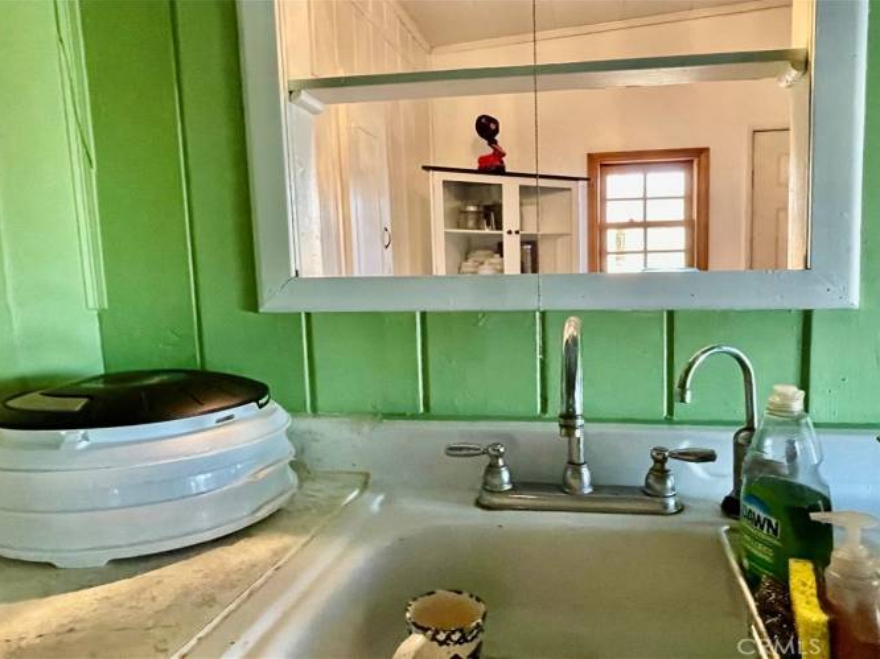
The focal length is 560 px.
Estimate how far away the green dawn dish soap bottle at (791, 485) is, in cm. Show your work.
Edge pixels: (786, 384), (784, 584)
True size ≈ 19.8 cm
Size in pixels = √((786 − 784)² + (584 − 384)²) = 200 px
Distance = focal length × true size / size in pixels = 560 × 19.8 / 200 = 55.4 cm
